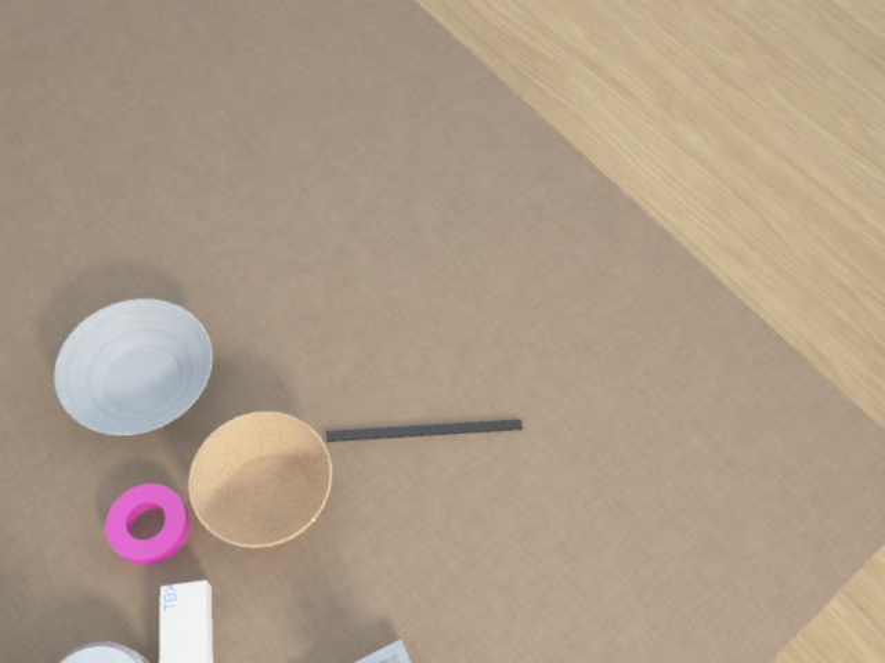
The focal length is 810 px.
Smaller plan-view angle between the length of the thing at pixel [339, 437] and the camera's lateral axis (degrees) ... 5°
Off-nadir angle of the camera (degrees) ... 29°
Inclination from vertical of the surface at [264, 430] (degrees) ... 26°
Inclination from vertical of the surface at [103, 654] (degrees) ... 88°
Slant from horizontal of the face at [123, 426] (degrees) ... 44°
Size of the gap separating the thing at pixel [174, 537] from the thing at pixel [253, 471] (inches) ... 0.7 inches
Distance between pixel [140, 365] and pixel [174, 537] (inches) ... 6.9 inches
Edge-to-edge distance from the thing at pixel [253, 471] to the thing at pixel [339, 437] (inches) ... 1.1 inches
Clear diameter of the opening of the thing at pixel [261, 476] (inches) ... 4.4 inches
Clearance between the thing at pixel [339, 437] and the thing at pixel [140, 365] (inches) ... 4.5 inches
